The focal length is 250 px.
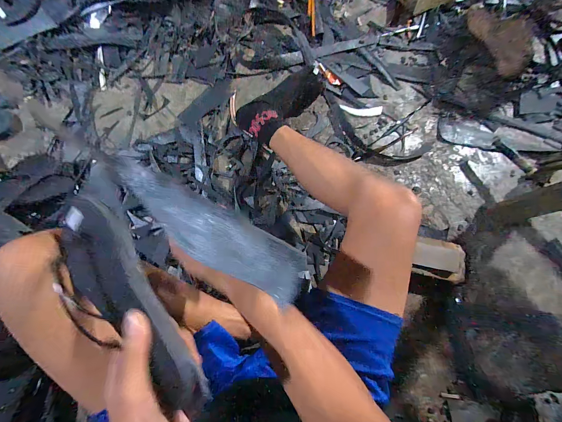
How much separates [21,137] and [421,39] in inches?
41.56

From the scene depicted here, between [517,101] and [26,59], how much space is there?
1280mm

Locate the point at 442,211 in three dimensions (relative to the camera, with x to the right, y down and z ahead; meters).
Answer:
(0.402, 0.000, 0.634)

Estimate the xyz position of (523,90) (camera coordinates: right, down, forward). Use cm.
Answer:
(65.8, -32.7, 69.1)

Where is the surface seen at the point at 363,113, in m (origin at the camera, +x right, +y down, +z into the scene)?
(0.216, -0.255, 0.667)

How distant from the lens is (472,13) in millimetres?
725

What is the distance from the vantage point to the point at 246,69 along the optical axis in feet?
2.188

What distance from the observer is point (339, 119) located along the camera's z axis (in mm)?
663

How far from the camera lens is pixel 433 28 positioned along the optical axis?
0.704 meters

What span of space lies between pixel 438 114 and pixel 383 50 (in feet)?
0.762

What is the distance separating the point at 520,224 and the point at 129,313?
2.661ft

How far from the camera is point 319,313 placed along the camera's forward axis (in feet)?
1.282

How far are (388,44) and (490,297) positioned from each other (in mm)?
687

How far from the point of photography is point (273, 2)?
691mm

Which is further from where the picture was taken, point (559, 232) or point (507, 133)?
point (507, 133)

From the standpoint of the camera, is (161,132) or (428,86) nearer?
(161,132)

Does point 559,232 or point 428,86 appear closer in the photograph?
point 559,232

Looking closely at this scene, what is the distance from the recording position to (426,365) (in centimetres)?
55.6

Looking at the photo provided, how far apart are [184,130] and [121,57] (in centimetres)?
25.7

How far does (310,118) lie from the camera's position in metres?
0.661

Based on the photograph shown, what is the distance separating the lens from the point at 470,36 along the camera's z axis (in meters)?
0.700
